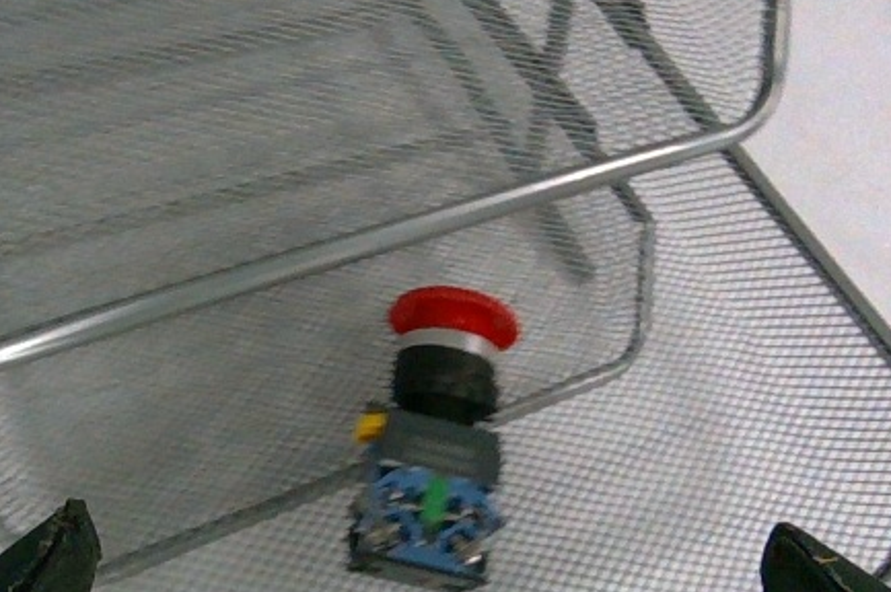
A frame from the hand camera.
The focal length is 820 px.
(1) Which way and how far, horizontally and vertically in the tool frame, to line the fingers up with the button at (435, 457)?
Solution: 1.6 centimetres right, 6.2 centimetres down
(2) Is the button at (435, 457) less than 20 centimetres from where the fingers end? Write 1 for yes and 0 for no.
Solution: 1
